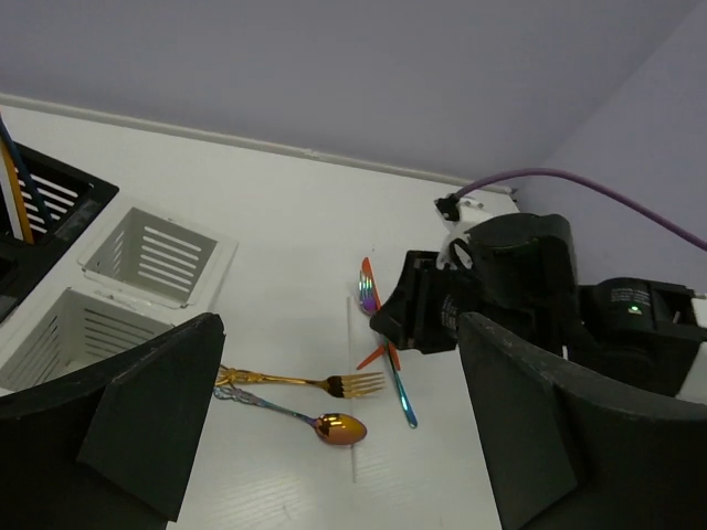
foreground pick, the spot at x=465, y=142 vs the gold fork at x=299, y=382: the gold fork at x=299, y=382
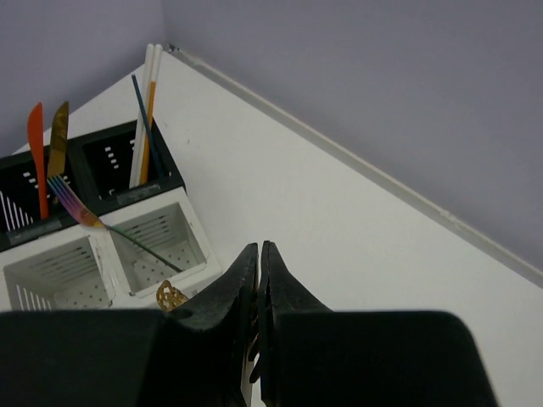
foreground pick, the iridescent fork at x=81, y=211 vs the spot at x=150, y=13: the iridescent fork at x=81, y=211
